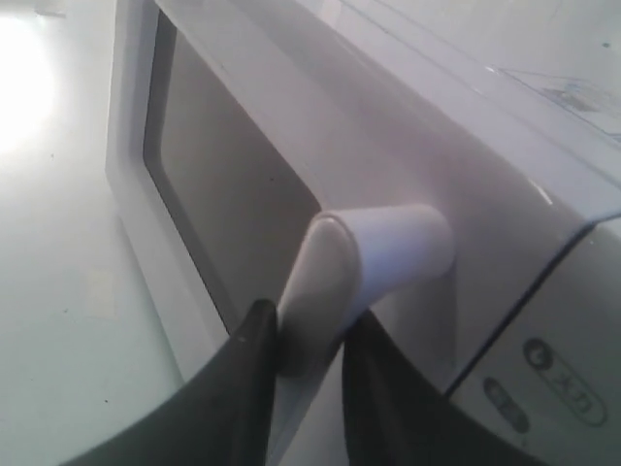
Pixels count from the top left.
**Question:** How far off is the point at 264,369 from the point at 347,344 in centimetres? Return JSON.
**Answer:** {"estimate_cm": 2.0}

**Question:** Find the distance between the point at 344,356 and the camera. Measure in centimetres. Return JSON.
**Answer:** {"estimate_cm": 9.0}

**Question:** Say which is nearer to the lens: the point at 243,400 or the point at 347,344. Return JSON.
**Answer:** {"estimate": "point at 243,400"}

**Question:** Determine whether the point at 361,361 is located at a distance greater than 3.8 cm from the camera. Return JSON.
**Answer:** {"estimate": true}

